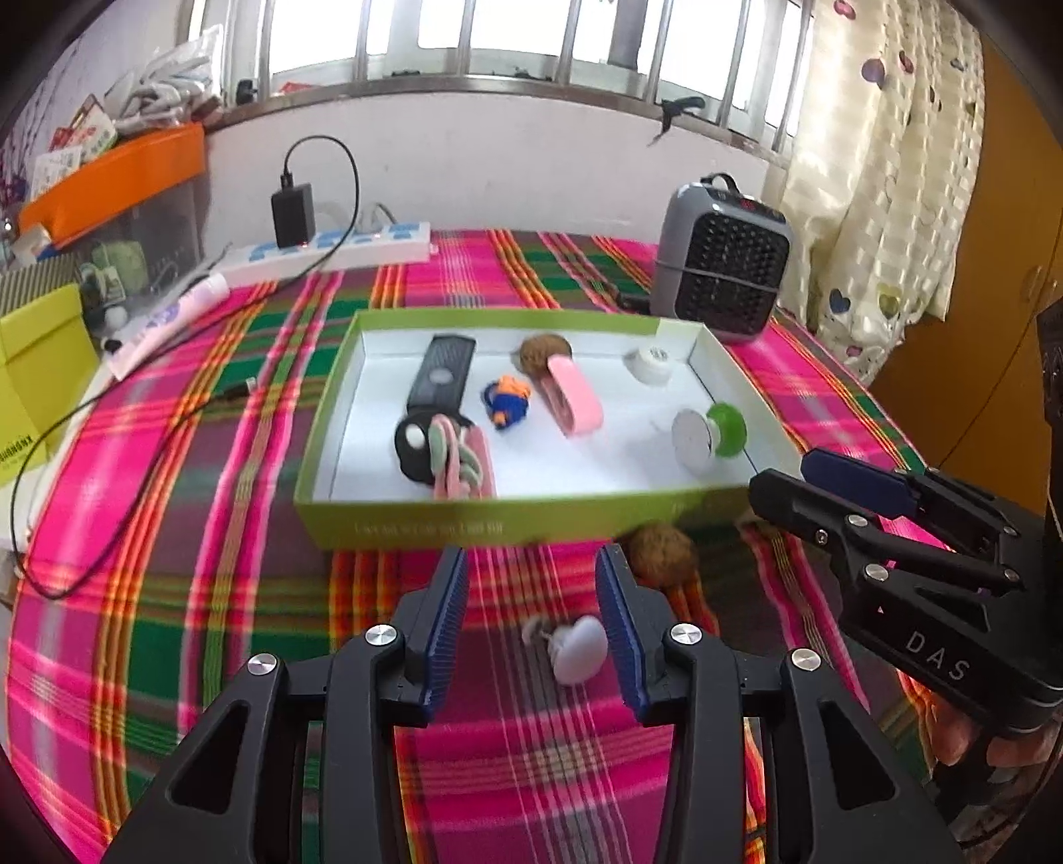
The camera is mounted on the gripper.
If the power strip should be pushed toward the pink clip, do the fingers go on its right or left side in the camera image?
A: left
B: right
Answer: A
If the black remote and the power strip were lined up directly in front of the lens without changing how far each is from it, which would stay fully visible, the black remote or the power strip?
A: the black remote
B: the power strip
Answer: A
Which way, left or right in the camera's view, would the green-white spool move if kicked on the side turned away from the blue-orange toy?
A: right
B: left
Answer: B
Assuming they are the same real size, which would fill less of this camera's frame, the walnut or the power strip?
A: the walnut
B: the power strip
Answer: B
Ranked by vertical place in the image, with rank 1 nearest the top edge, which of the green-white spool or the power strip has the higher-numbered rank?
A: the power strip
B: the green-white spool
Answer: B
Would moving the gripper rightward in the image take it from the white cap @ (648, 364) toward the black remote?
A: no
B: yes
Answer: A
